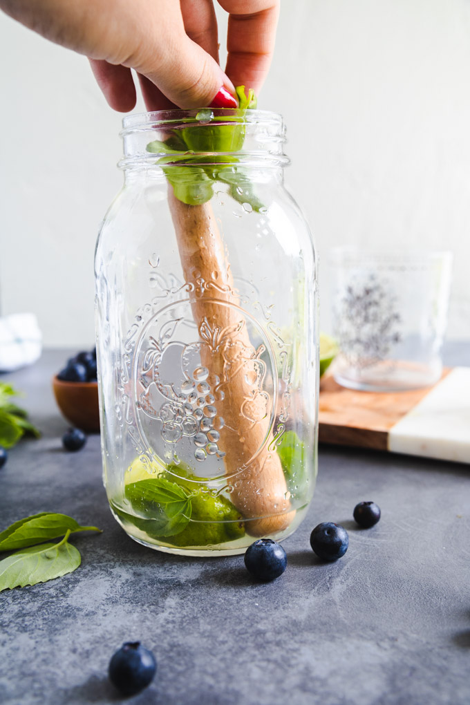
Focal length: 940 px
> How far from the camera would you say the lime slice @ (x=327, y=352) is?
Approx. 55.1 centimetres.
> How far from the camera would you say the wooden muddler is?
Approx. 36.5 centimetres.
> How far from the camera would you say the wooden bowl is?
Approx. 50.9 centimetres.
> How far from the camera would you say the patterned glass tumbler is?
Approx. 56.9 centimetres.
